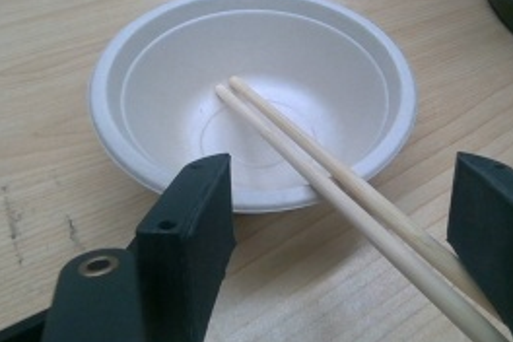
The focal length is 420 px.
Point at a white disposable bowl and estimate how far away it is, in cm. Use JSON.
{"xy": [311, 55], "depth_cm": 21.2}
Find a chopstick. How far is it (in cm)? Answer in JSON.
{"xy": [383, 243], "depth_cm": 10.0}
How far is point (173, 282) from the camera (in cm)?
7.2
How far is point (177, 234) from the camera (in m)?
0.070
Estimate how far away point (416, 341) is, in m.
0.156
